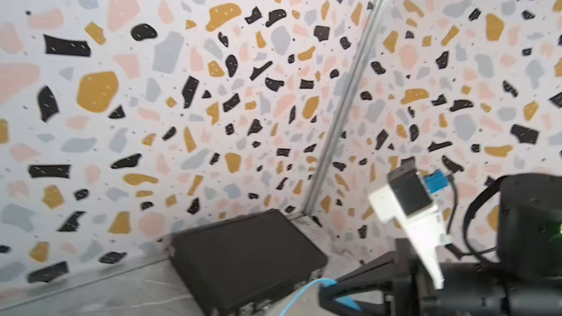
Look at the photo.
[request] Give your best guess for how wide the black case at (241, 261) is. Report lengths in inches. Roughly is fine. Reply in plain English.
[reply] Width-wise, the black case at (241, 261) comes in at 11 inches.
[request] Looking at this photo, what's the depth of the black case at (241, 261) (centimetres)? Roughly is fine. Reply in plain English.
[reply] Seen from the camera, the black case at (241, 261) lies at a depth of 67 centimetres.
